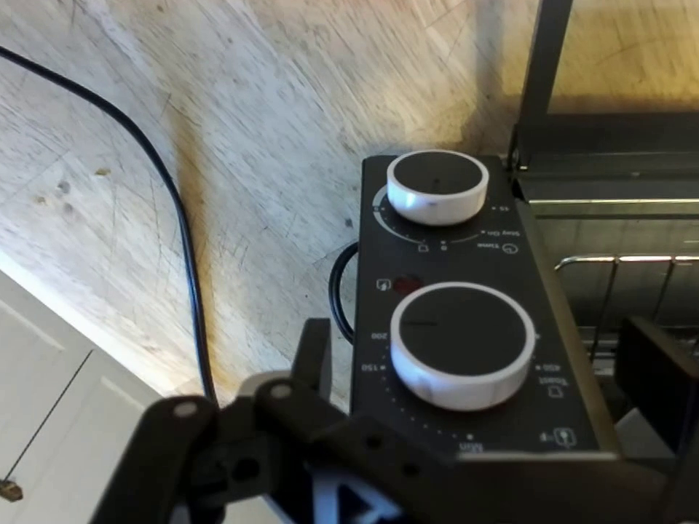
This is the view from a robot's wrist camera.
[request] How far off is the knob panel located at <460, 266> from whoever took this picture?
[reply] Estimated at 198 millimetres.
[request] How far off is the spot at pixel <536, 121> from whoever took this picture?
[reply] Estimated at 240 millimetres.
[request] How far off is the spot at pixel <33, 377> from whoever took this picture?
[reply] Estimated at 1264 millimetres.
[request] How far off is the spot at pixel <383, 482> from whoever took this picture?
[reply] Estimated at 81 millimetres.
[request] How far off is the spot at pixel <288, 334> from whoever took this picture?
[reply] Estimated at 357 millimetres.
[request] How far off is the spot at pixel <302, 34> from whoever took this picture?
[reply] Estimated at 255 millimetres.
